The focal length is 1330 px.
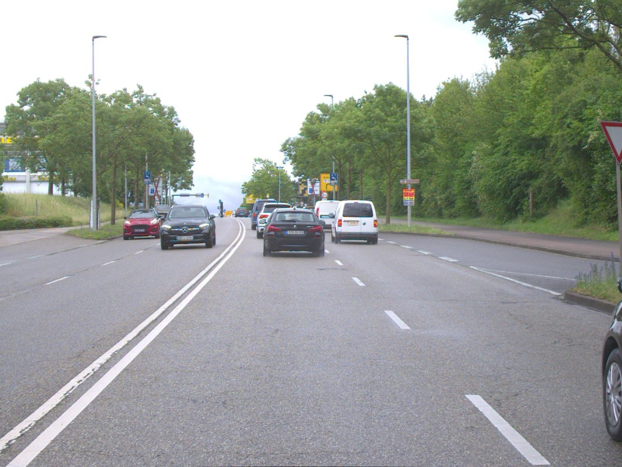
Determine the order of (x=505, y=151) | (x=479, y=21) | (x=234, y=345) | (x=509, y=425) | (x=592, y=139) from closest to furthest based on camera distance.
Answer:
(x=509, y=425) → (x=234, y=345) → (x=479, y=21) → (x=592, y=139) → (x=505, y=151)

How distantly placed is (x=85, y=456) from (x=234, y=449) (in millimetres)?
948

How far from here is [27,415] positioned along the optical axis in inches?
395

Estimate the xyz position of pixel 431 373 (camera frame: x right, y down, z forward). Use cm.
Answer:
(112, 129, 1246)

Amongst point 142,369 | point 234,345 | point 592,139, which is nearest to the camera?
point 142,369

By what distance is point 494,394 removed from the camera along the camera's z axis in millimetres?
11253

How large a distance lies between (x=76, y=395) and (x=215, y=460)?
306cm

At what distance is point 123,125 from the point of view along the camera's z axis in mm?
75641

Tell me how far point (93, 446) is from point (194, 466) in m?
1.00

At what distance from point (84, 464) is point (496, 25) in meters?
15.1

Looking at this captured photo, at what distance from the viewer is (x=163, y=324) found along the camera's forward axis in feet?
57.0

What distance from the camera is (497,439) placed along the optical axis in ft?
29.6

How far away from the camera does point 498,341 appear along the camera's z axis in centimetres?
1555

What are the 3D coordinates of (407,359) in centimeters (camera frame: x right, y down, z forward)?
(102, 131, 1402)

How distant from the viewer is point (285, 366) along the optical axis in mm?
12954

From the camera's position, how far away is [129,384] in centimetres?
1170

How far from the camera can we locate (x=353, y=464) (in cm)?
810

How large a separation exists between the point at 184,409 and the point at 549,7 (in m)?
14.0

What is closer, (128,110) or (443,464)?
(443,464)

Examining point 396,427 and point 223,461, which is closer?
point 223,461

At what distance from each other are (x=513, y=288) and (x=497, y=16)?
6.17 meters

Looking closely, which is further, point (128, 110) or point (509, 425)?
point (128, 110)

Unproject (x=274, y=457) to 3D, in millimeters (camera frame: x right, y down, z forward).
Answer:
(-231, 1387, 8332)
